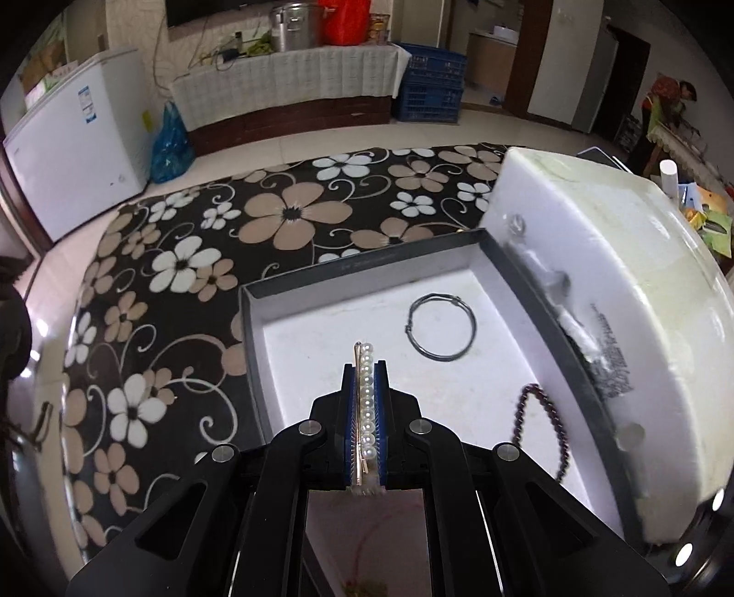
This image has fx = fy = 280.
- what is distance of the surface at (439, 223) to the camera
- 248 millimeters from the camera.
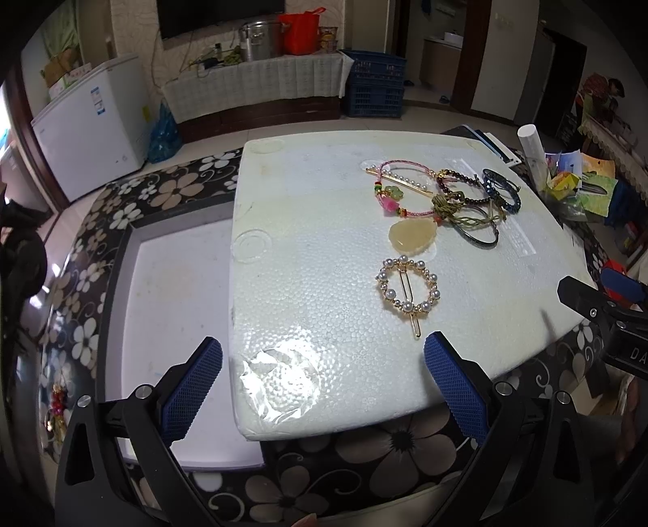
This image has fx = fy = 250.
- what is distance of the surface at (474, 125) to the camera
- 1792 millimeters from the camera.
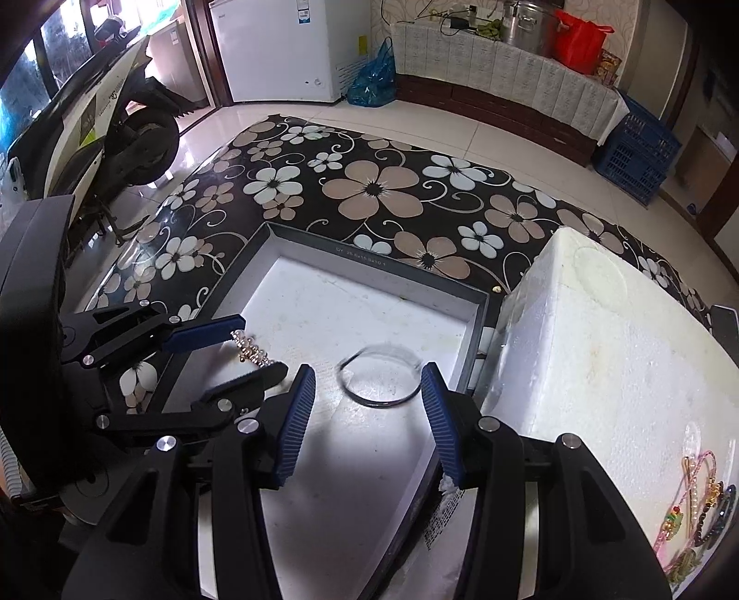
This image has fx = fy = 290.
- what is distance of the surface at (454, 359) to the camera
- 186 millimeters from the camera.
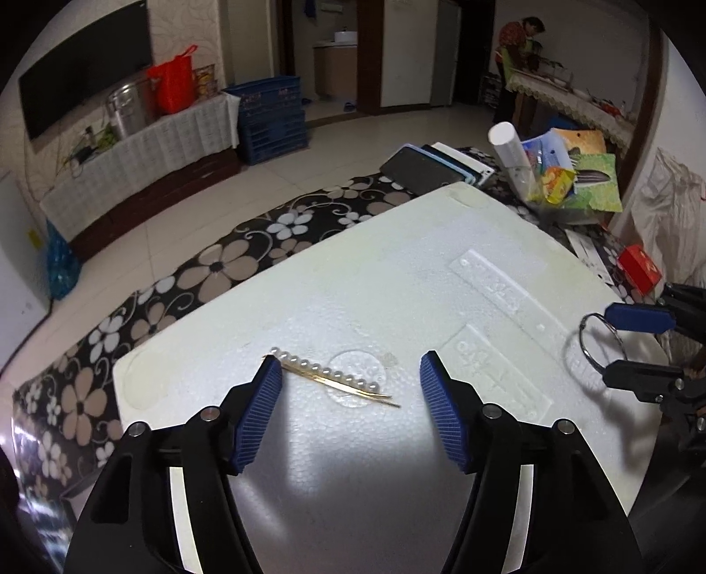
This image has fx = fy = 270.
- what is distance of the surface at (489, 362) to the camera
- 126 millimeters from the camera.
